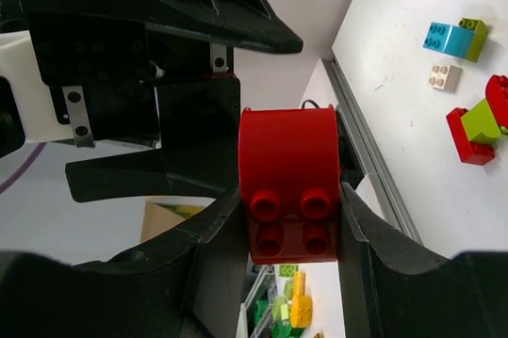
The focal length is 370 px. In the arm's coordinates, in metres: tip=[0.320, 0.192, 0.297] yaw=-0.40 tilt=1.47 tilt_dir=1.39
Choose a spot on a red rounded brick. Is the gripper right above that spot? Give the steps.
Red rounded brick: at (286, 185)
Where the gripper would land: right of the image
Offset right in the image ~ 0.028 m (as if seen from straight overhead; perspective puts the point's pixel left of the landing spot)
Offset up in the image ~ -0.011 m
Image right, in the arm's axes = (cos(yaw), sin(yaw)) = (cos(-0.40), sin(-0.40)) = (0.921, -0.389)
Image up, in the arm's axes = (-sin(yaw), cos(yaw)) = (0.389, 0.921)
Move = offset right * image right + offset up * image up = 0.028 * (0.921, -0.389) + (-0.011) * (0.389, 0.921) = (0.022, -0.021) m
New position = tip + move = (0.320, 0.192) + (0.022, -0.021) = (0.342, 0.171) m
Length of the move = sqrt(0.022**2 + (-0.021)**2) = 0.030 m
Lined up (within 0.02 m)? 0.030 >= 0.02, so no
